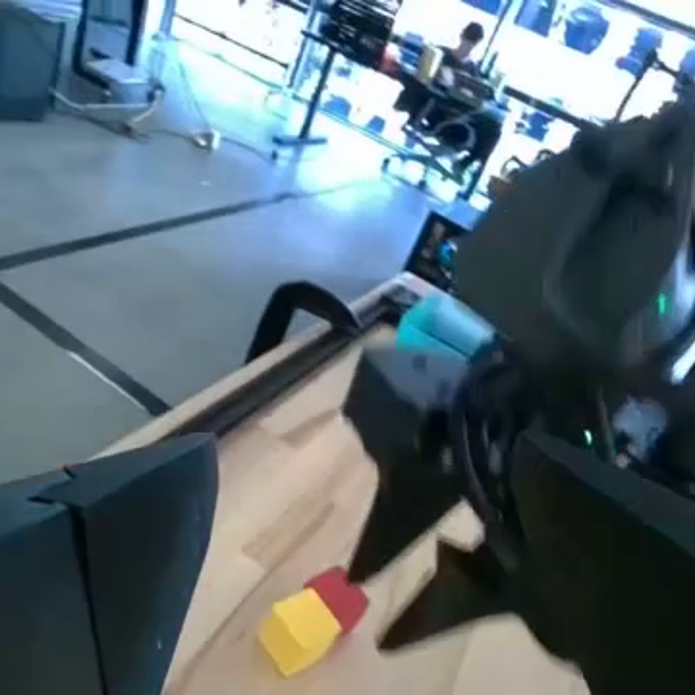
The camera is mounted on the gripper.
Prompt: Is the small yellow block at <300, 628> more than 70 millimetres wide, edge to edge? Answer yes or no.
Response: No.

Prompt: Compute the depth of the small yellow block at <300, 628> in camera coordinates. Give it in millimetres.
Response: 344

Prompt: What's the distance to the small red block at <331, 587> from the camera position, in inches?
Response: 14.7

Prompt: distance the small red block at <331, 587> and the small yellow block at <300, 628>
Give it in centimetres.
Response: 3.6

